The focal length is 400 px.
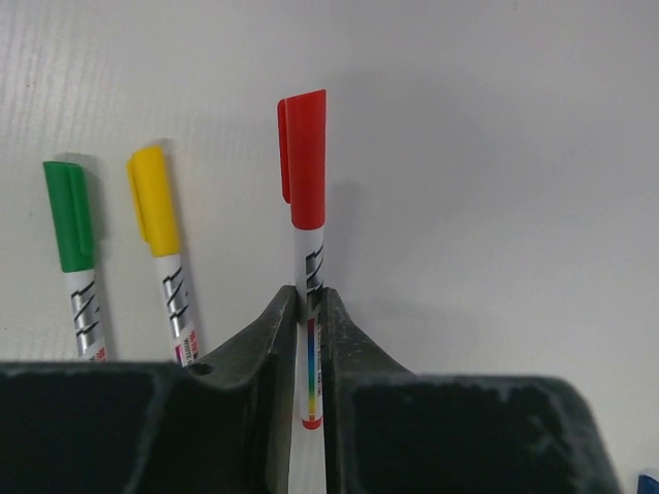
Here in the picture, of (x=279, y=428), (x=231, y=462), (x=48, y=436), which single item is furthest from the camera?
(x=279, y=428)

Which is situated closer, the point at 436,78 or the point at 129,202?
the point at 129,202

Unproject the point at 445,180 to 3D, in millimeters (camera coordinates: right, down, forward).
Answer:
(56, -33, 194)

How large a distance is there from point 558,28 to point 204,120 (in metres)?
0.18

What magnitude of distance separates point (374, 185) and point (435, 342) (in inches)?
3.23

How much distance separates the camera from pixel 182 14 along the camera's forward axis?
160 millimetres

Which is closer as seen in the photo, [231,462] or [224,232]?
[231,462]

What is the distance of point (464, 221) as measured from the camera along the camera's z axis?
0.20m

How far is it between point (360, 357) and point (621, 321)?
21.5 cm

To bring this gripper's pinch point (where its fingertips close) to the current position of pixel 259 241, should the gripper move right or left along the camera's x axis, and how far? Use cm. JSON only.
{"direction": "left", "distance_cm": 3.1}

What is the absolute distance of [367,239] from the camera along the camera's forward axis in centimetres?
18.6

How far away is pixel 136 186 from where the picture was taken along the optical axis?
155mm

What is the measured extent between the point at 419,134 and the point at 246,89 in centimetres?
8.1

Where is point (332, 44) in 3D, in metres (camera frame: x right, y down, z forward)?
(0.002, -0.090, 0.176)

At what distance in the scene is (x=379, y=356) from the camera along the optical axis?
3.36 inches

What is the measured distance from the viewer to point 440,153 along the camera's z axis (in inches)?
7.57

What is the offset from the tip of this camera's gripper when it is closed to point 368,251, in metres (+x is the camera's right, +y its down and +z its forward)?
(0.017, -0.018, 0.037)

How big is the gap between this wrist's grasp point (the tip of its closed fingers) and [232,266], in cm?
4.9

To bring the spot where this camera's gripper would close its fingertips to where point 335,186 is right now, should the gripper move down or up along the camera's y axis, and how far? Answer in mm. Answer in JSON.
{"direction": "up", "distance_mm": 47}

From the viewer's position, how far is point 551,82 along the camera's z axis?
0.21m

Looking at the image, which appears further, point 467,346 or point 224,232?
point 467,346

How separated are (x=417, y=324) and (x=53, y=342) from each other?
0.15m

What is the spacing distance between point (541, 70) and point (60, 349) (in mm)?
255

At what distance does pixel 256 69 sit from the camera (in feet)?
0.55

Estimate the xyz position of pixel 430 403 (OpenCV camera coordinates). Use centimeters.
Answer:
(0.8, 1.2, 3.2)

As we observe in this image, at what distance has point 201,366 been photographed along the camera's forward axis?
7.9cm

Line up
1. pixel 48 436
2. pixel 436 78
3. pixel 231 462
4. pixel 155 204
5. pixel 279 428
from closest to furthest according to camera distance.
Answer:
pixel 48 436 → pixel 231 462 → pixel 279 428 → pixel 155 204 → pixel 436 78
